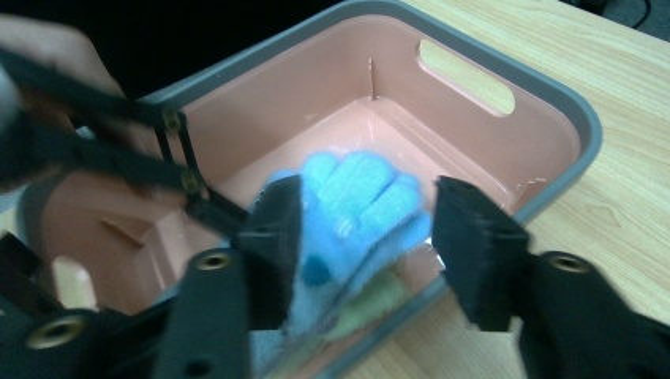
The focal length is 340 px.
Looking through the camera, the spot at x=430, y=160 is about 0.264 metres away.
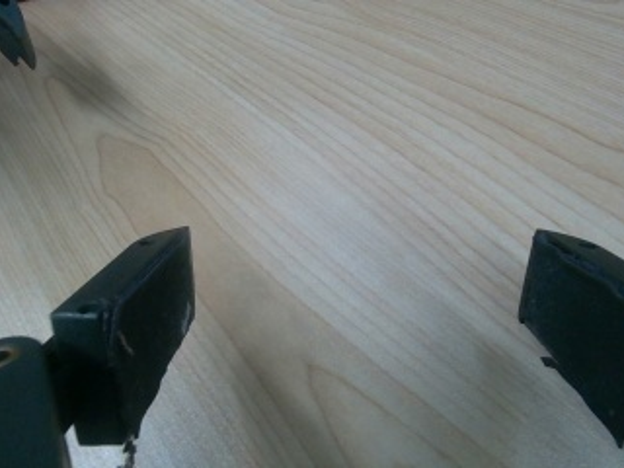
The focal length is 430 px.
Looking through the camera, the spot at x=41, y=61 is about 0.209 metres away.
